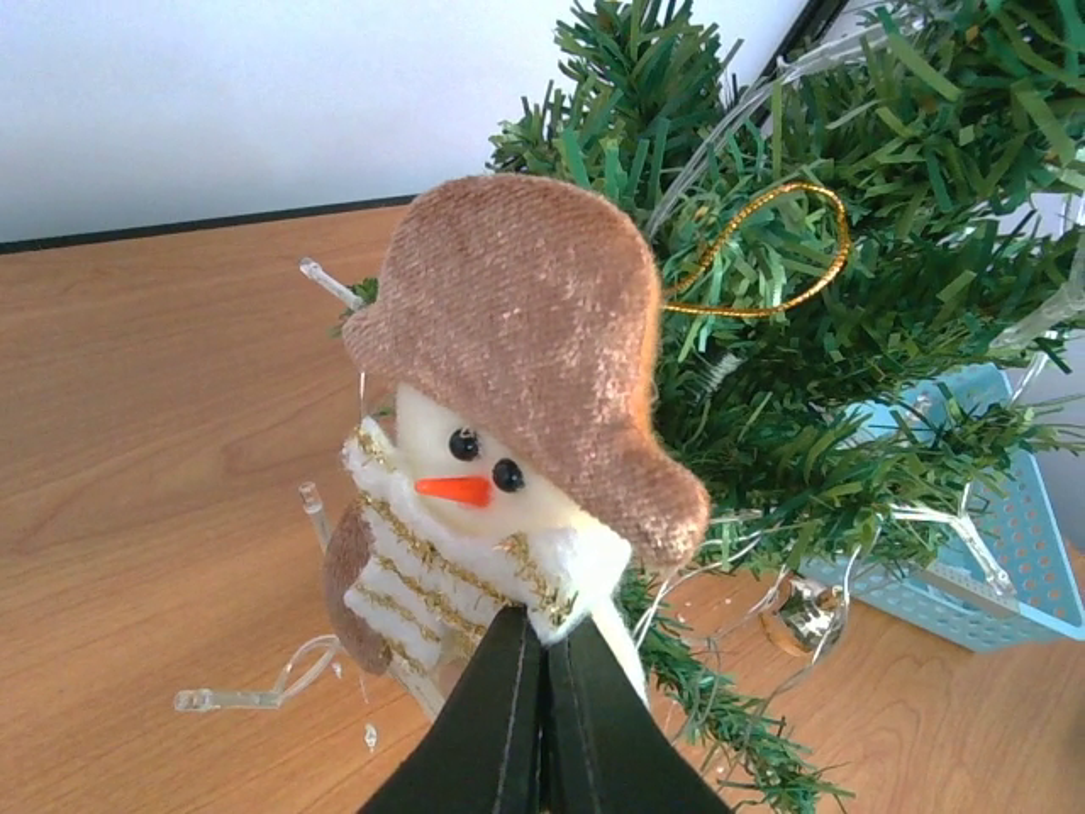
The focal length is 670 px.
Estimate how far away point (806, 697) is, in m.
0.448
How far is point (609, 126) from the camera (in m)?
0.140
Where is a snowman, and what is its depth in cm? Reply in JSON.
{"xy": [506, 462], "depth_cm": 8.8}
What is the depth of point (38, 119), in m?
0.404
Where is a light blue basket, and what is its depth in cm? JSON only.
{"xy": [943, 597], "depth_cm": 47.9}
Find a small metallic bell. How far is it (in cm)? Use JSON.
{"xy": [807, 614], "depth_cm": 31.0}
